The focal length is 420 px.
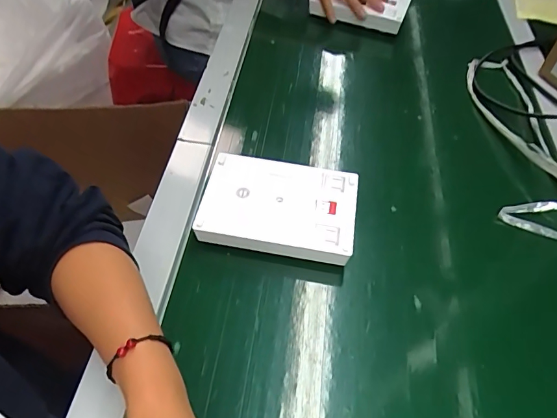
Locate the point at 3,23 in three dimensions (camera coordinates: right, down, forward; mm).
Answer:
(-910, -616, 1400)

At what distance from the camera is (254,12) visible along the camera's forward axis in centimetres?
73.8

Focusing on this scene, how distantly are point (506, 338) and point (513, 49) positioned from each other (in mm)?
400

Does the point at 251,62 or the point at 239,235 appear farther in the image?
the point at 251,62

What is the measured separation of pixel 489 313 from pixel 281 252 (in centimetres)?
41.1

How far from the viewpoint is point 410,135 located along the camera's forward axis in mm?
849

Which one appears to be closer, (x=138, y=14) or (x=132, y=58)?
(x=138, y=14)

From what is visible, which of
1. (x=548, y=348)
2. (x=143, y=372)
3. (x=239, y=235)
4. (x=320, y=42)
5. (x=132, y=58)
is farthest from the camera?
(x=132, y=58)

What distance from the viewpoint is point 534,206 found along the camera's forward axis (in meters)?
0.427

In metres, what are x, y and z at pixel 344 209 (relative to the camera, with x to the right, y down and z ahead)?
(0.062, 0.001, 0.396)

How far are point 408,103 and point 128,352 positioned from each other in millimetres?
661

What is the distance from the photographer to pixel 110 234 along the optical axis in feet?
1.134

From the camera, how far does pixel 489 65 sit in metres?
0.565

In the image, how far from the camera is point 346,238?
14.87 inches

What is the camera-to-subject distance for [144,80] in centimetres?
113.7

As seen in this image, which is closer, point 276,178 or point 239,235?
point 239,235

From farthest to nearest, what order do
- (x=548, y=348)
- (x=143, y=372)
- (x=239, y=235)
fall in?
(x=548, y=348)
(x=239, y=235)
(x=143, y=372)

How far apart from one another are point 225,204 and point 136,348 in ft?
0.551

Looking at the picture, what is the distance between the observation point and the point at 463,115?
611 mm

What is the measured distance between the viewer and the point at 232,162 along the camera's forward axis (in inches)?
17.01

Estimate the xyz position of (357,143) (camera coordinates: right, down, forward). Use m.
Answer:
(0.183, -0.152, 0.982)

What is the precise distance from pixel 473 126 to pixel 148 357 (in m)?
0.559

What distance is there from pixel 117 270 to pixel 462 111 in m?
0.511
